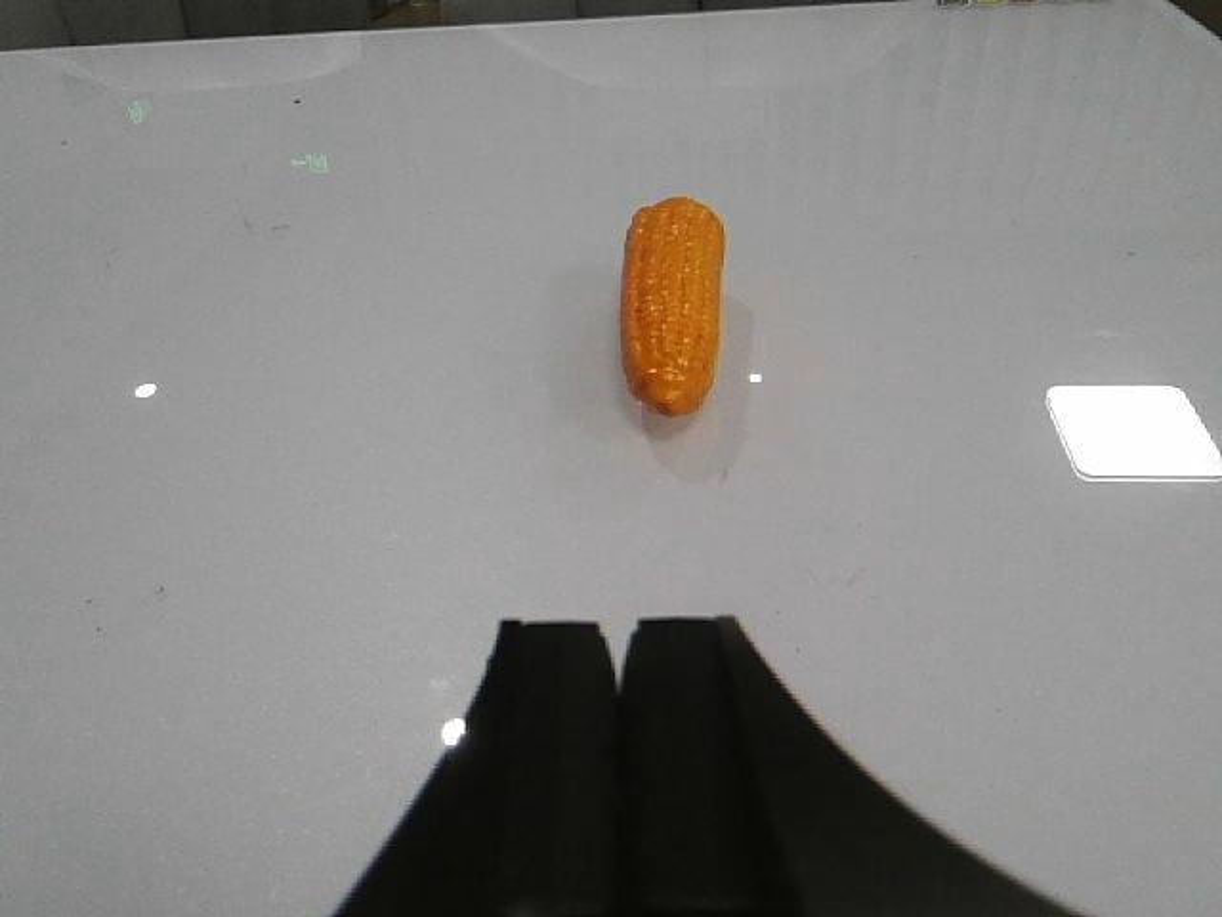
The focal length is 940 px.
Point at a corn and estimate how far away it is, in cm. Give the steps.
Pixel: (676, 237)
Opposite edges: (620, 303), (718, 307)
Apparent span = √((718 − 620)² + (307 − 303)²) = 98 px
True span ≈ 4.0 cm
Depth = focal length × true span ÷ apparent span = 940 × 4.0 ÷ 98 = 38.4 cm
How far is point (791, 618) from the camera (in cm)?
29.5
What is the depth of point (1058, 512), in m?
0.323
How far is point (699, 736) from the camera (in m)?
0.093
